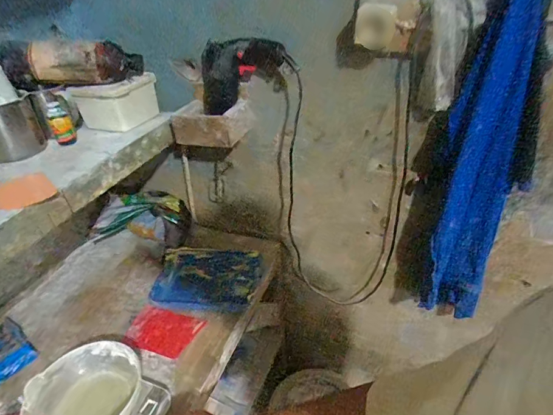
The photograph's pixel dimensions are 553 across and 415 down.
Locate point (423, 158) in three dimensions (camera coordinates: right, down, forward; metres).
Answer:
(0.300, -0.100, 0.751)

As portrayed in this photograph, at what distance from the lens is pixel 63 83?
73.7 cm

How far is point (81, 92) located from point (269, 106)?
386 mm

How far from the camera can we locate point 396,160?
0.764 meters

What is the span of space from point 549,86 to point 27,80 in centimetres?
93.7

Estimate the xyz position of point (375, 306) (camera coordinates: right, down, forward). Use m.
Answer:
(0.270, 0.271, 1.009)

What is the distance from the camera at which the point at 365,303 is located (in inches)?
39.89

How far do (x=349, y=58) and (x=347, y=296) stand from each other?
0.628 meters

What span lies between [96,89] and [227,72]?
0.268m

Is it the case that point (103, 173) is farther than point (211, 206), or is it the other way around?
point (211, 206)

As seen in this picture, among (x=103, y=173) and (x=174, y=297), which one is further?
(x=174, y=297)

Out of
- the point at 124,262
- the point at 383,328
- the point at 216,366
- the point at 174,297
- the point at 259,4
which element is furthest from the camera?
the point at 383,328

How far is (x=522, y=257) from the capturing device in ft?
2.585

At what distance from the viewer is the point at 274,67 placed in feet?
2.343

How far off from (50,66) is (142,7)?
8.65 inches

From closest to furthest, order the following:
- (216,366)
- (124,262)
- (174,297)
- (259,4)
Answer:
(259,4), (216,366), (174,297), (124,262)

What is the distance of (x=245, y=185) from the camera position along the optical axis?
3.118 ft

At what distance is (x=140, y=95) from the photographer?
80.3 centimetres

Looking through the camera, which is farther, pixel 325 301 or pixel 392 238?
pixel 325 301

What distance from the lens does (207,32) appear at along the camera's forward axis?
738 millimetres

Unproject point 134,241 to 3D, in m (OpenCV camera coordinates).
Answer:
(-0.379, 0.090, 0.985)

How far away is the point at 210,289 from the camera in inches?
33.05

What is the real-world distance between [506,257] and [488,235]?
0.066 m
